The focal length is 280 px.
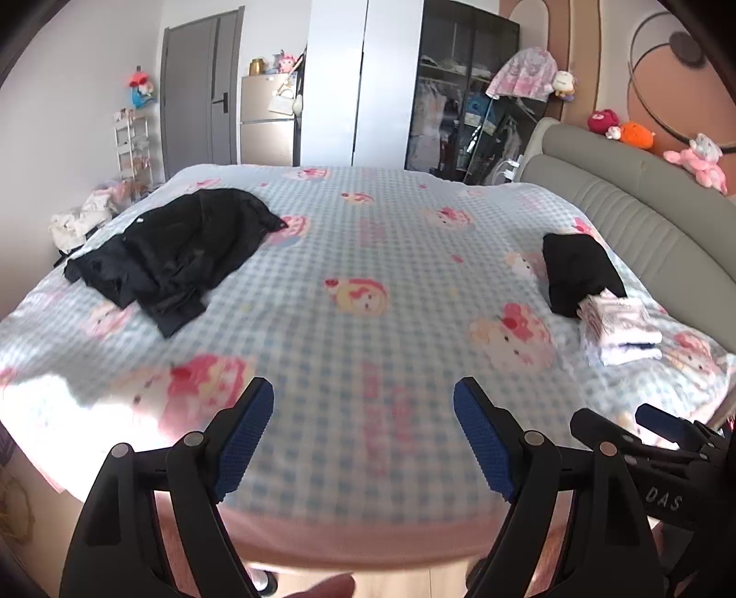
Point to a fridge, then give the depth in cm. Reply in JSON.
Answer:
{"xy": [269, 124], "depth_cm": 173.0}

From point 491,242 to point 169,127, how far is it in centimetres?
300.1

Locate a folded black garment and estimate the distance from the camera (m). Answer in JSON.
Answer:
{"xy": [577, 272], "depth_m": 0.532}

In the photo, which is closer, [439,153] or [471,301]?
[471,301]

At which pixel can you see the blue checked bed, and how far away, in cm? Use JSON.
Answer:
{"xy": [368, 258], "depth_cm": 66.4}

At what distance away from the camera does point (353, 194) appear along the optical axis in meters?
1.017

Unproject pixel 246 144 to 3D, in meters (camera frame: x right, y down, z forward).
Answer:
(-0.896, -1.251, 1.824)

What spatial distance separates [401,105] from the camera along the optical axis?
5.303 feet

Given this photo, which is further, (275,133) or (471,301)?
(275,133)

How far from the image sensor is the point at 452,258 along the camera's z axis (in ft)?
2.308

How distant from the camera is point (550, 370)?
41.4cm

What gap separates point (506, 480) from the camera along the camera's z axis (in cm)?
6.2

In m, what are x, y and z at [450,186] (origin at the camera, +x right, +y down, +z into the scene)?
(0.421, -0.561, 1.214)

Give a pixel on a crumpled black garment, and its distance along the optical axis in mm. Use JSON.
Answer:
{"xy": [175, 258], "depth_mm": 513}

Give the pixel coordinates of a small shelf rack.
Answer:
[134,147]

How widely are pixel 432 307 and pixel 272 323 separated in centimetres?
29.8

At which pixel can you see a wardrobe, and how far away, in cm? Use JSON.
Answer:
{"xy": [460, 92], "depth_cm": 157.1}

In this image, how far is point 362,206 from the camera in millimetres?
927

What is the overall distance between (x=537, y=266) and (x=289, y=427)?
0.738 meters

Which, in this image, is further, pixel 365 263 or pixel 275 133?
pixel 275 133

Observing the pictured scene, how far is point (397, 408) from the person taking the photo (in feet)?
1.160

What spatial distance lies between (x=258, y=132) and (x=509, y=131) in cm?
197.0

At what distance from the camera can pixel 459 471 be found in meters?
0.285
